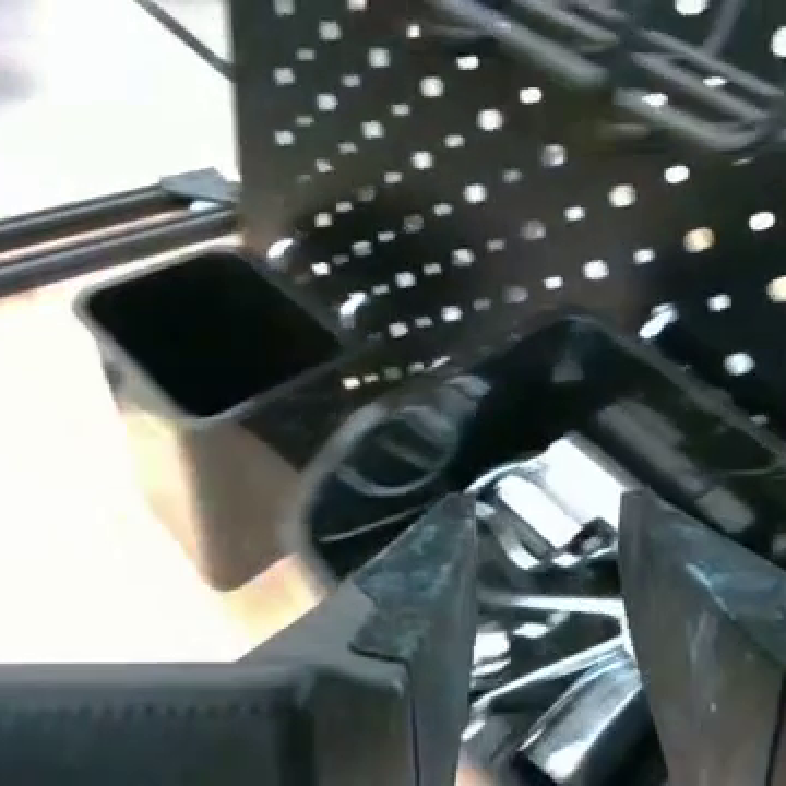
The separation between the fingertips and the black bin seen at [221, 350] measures 273 mm.
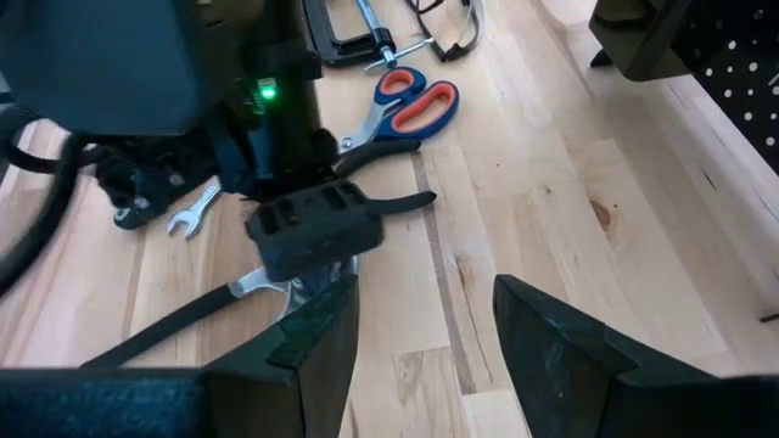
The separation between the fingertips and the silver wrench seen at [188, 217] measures 269 mm.
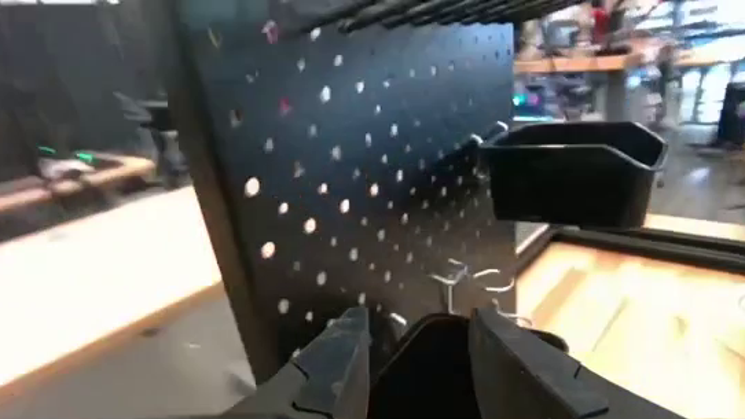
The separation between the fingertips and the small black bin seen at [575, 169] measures 213 mm.
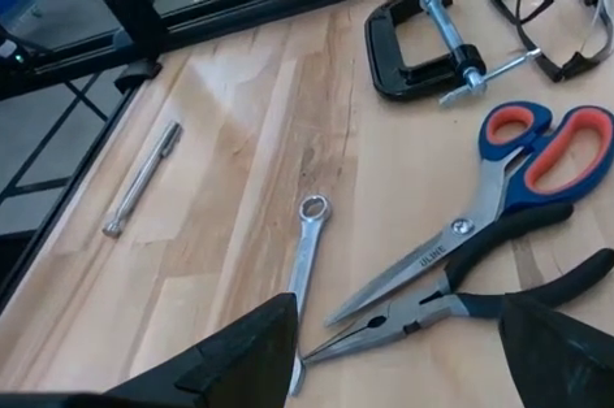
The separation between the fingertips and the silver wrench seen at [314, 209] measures 180 mm.
